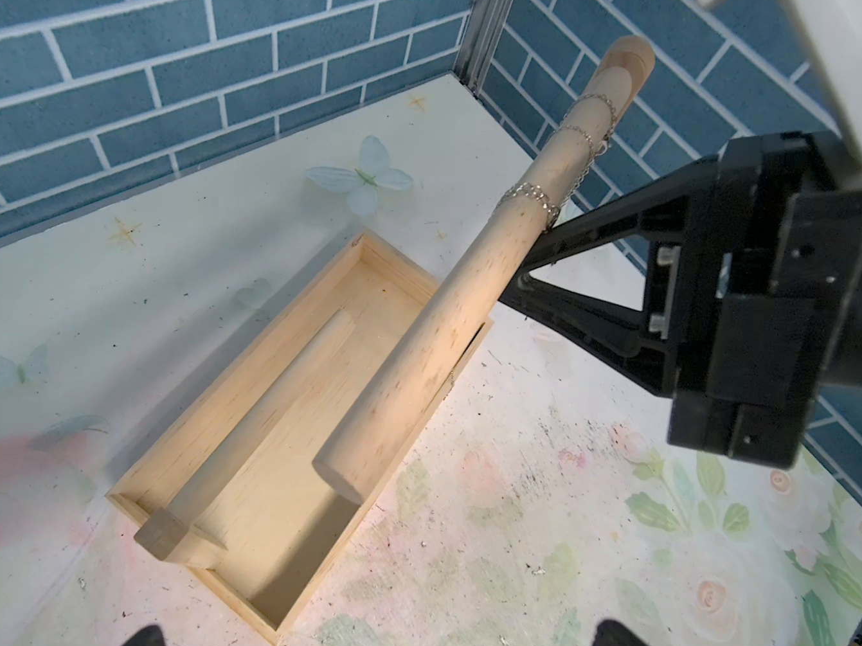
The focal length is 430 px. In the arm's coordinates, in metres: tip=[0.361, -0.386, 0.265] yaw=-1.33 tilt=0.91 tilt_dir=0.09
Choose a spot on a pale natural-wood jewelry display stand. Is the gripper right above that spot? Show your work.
Pale natural-wood jewelry display stand: pixel (418, 351)
Going straight down, the gripper lands at: (315, 605)
Error right in the picture ~ 0.012 m
Error up in the picture ~ 0.067 m
Picture right, in the arm's axes = (cos(yaw), sin(yaw)) = (cos(-1.33), sin(-1.33)) = (0.238, -0.971)
Picture up, in the arm's axes = (-sin(yaw), cos(yaw)) = (0.971, 0.238)
Move = error right * picture right + error up * picture up = 0.012 * (0.238, -0.971) + 0.067 * (0.971, 0.238) = (0.068, 0.004) m
New position = tip + move = (0.361, -0.386) + (0.068, 0.004) = (0.429, -0.382) m
Length of the move = sqrt(0.068**2 + 0.004**2) = 0.068 m
Lined up (within 0.02 m)? 0.068 >= 0.02, so no
